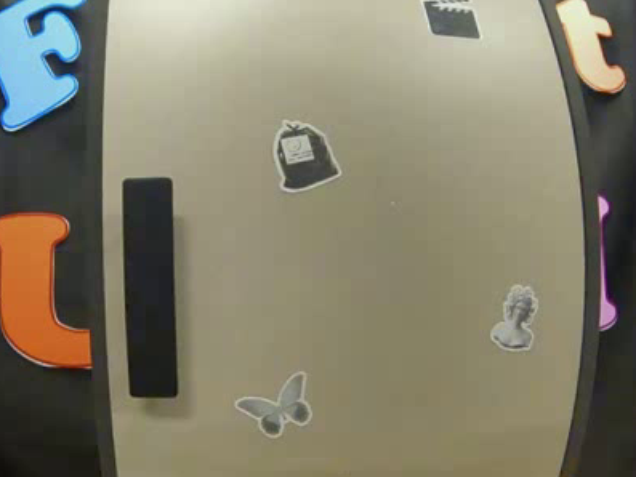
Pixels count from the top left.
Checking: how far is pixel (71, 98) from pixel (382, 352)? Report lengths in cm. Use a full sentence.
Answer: From pixel (71, 98) to pixel (382, 352) it is 80.1 cm.
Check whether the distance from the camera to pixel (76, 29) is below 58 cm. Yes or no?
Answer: no
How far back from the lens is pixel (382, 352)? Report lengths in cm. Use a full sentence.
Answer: Pixel (382, 352) sits 34.3 cm from the camera.
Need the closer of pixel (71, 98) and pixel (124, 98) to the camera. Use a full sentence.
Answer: Of pixel (71, 98) and pixel (124, 98), the camera is closer to pixel (124, 98).
